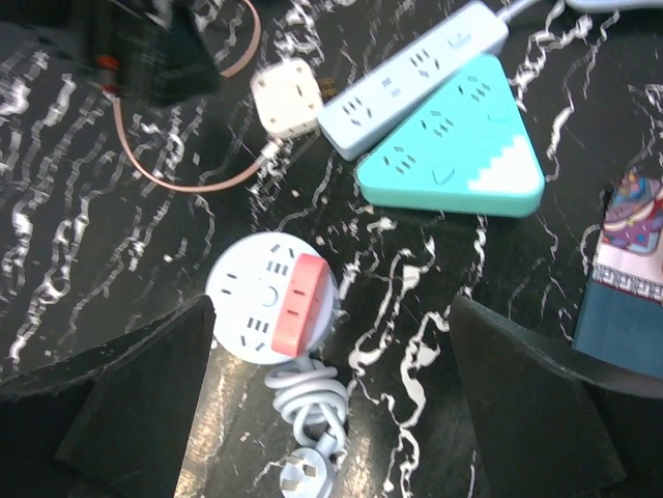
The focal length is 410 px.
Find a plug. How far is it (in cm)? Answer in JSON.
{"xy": [307, 474], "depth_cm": 27.3}
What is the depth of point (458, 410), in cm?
30.0
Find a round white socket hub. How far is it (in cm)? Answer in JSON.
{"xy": [250, 277], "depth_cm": 31.3}
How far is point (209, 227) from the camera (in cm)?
35.9
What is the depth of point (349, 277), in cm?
33.3
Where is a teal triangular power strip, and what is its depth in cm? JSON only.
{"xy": [461, 156], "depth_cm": 30.1}
